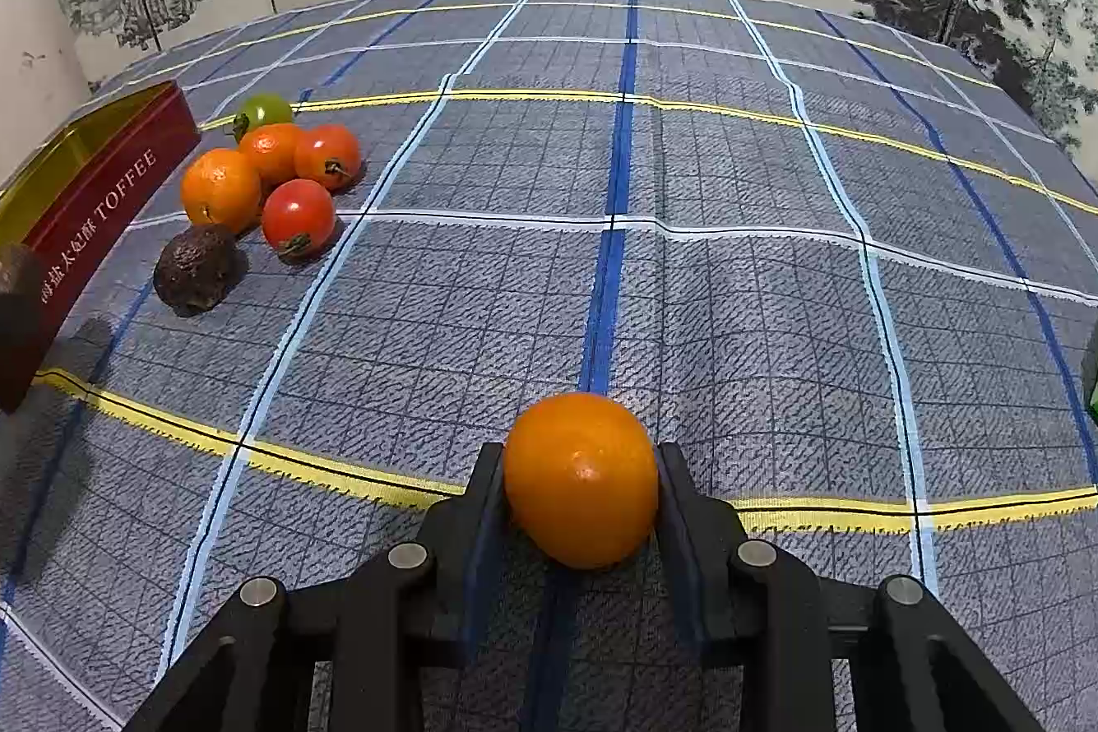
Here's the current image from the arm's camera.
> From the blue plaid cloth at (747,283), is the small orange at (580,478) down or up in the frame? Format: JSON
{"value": "down"}
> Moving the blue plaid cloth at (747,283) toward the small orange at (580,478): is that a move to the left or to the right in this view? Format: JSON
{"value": "left"}
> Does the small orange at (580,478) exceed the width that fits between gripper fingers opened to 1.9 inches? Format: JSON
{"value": false}
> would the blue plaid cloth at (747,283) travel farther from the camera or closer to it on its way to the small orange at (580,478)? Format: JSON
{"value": "closer"}
